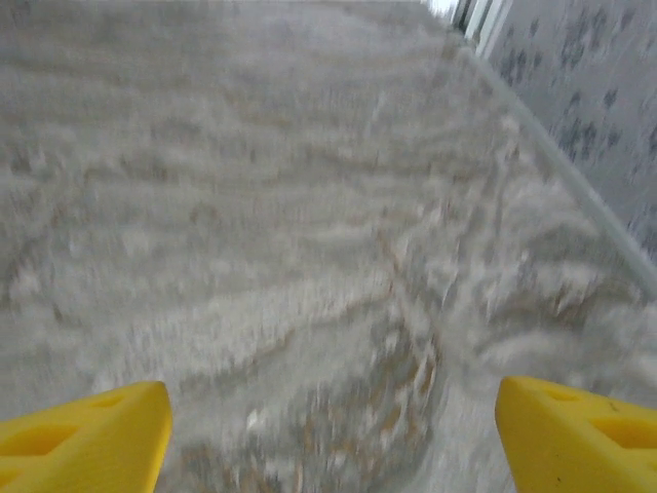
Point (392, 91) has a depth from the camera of 30.9cm.
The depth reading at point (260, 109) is 28.0cm.
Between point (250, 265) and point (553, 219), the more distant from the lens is point (553, 219).
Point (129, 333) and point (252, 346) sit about 5.4cm from each other.
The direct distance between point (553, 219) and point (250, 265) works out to 18.4cm.
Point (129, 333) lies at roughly 17.7cm from the camera.
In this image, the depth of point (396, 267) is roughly 21.2cm.
